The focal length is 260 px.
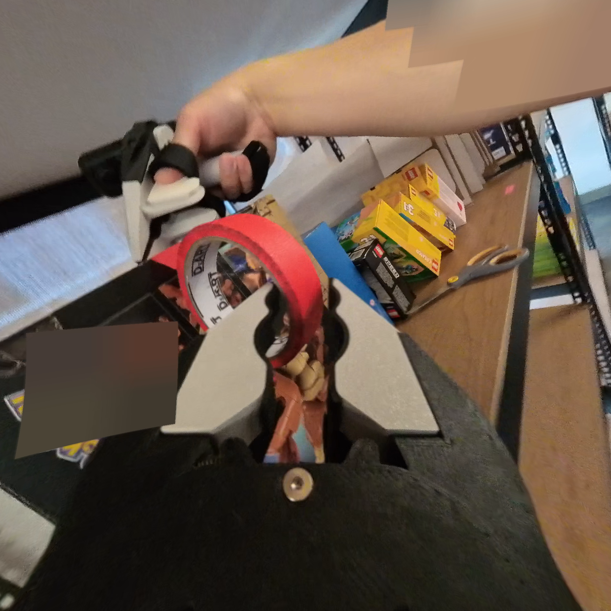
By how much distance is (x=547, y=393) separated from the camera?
706 mm

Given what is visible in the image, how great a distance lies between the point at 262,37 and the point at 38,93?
44.3 centimetres

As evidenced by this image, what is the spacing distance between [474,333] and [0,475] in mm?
422

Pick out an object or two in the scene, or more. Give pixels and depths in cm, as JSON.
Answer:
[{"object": "red masking tape roll", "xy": [264, 251], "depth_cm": 12.1}, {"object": "black rack post", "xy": [562, 214], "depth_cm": 81.8}, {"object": "wooden shelf", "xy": [463, 314], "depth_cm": 37.4}]

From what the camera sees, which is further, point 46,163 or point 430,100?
point 46,163

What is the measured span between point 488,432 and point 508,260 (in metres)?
0.47

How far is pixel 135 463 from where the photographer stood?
0.187 feet

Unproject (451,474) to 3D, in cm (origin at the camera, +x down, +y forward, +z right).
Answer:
(3.6, 5.5, 3.1)

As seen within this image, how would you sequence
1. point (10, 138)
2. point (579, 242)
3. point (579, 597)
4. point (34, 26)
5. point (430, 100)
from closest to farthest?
1. point (430, 100)
2. point (34, 26)
3. point (10, 138)
4. point (579, 597)
5. point (579, 242)

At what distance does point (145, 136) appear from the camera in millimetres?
212

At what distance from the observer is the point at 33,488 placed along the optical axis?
12.7 cm

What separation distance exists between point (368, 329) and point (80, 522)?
3.43 inches

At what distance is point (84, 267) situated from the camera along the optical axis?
0.56m

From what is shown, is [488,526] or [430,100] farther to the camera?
[430,100]

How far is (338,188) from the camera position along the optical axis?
0.62 metres

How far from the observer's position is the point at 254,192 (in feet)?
0.86

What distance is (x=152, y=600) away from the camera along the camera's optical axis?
38mm

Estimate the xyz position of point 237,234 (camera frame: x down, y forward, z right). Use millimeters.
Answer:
(-35, 125, -33)
